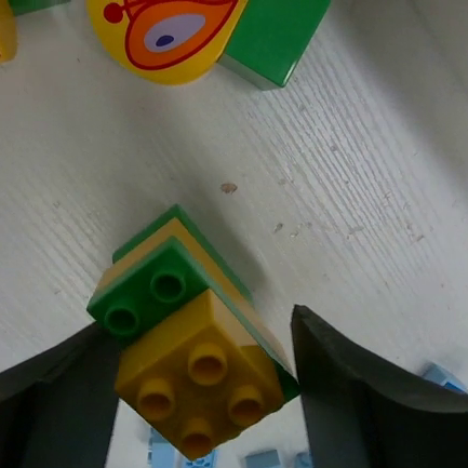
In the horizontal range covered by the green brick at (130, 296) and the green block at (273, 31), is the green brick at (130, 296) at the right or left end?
left
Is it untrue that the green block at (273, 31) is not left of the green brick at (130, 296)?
no
